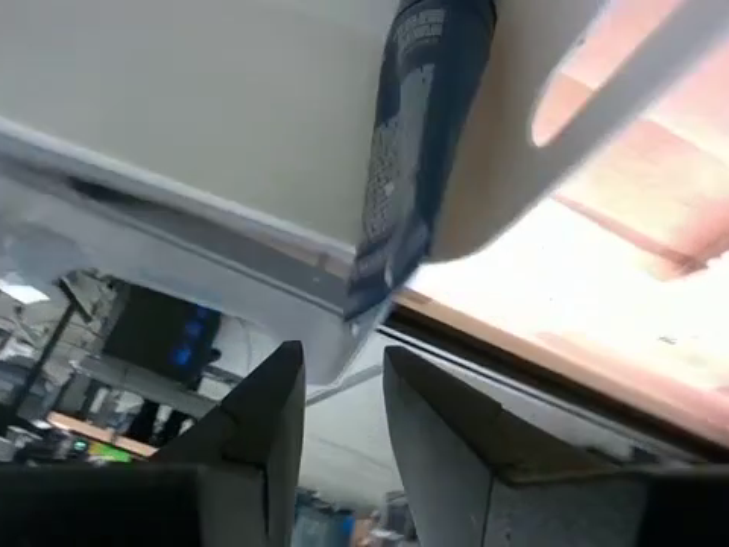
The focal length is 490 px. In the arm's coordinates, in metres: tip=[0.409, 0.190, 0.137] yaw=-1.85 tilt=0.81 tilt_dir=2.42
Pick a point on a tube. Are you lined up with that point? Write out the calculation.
Tube: pixel (412, 137)
Going straight down, the gripper lands at: (375, 290)
Gap right in the picture ≈ -0.004 m
Gap up in the picture ≈ 0.023 m
Picture right, in the arm's axes = (cos(yaw), sin(yaw)) = (cos(-1.85), sin(-1.85)) = (-0.276, -0.961)
Picture up, in the arm's axes = (-sin(yaw), cos(yaw)) = (0.961, -0.276)
Move = gap right × picture right + gap up × picture up = -0.004 × (-0.276, -0.961) + 0.023 × (0.961, -0.276) = (0.023, -0.003) m
Target = tip + move = (0.409, 0.190) + (0.023, -0.003) = (0.432, 0.187) m
Distance to move = √(0.023² + (-0.003)²) = 0.023 m
Lined up (within 0.02 m)? 0.023 ≥ 0.02, so no
